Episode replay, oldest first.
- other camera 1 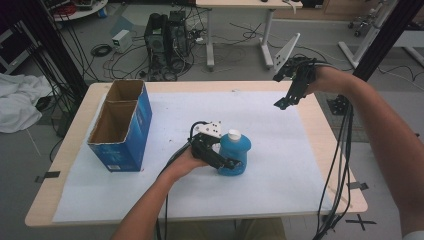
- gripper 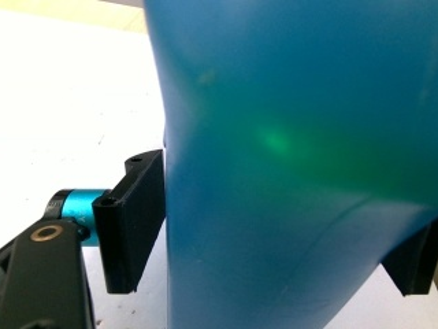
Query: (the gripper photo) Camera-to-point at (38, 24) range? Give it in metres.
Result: 0.338
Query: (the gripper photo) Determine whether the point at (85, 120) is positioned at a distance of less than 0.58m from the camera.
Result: yes
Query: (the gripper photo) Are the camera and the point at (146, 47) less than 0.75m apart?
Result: yes
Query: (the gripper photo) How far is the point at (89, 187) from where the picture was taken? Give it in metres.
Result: 0.202
